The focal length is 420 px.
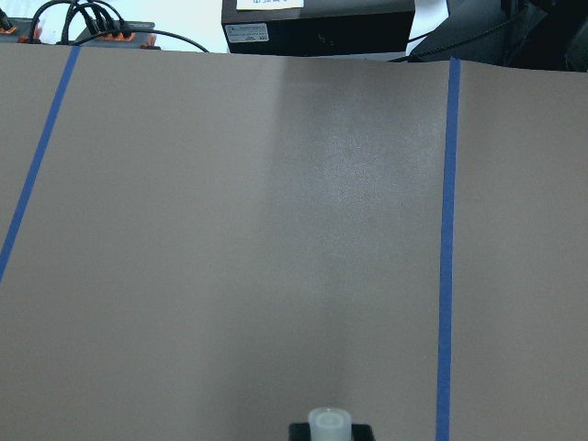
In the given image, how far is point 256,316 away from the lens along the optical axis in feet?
1.19

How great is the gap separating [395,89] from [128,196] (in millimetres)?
280

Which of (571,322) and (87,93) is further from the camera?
(87,93)

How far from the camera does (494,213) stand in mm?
373

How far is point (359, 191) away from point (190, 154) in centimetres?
16.7

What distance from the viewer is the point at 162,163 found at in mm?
414

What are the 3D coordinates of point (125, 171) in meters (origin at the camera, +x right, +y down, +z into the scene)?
(-0.165, -0.047, 0.414)

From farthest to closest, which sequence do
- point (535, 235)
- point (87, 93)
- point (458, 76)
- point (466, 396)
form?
point (87, 93) > point (458, 76) > point (535, 235) > point (466, 396)

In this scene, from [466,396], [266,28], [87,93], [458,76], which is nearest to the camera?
[466,396]

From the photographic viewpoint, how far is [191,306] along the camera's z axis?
14.50 inches

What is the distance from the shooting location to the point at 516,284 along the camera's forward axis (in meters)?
0.35

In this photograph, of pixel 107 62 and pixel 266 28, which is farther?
pixel 266 28

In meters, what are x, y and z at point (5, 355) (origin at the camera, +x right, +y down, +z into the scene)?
(-0.251, 0.119, 0.368)

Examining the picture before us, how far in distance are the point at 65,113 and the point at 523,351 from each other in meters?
0.48

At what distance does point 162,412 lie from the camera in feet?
1.13

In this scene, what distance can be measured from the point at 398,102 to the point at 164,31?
1.196 feet

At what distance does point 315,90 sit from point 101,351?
31.2 centimetres

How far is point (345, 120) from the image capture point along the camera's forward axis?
413 millimetres

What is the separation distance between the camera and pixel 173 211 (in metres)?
0.40

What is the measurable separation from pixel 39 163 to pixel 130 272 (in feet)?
0.51

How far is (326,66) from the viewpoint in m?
0.43

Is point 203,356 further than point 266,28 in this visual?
No

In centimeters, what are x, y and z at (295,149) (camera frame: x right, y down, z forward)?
(0.1, -6.7, 40.8)
